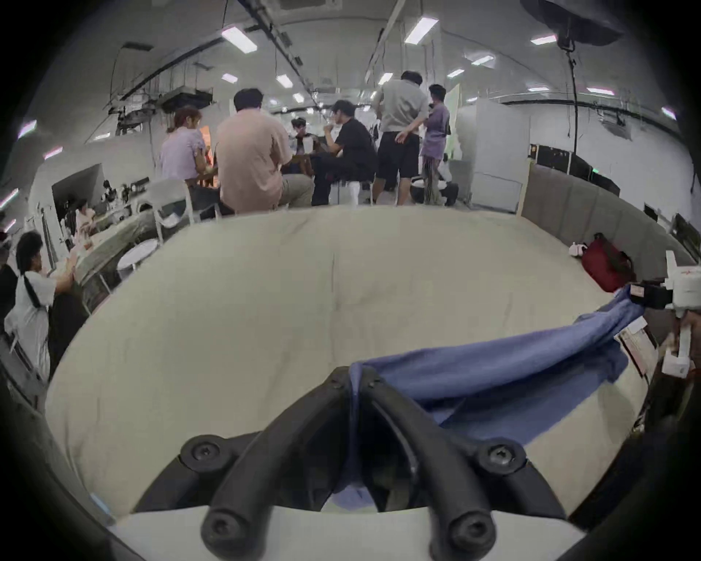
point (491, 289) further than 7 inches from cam yes
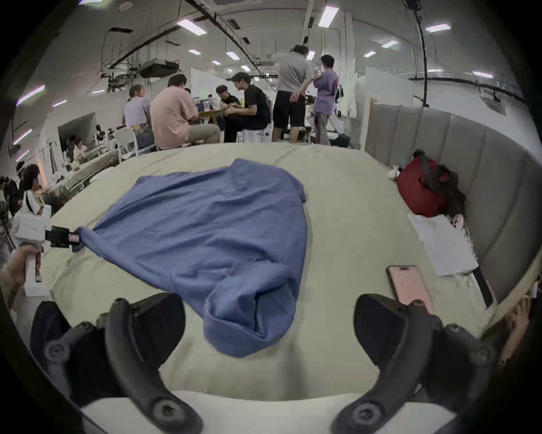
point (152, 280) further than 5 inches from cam yes
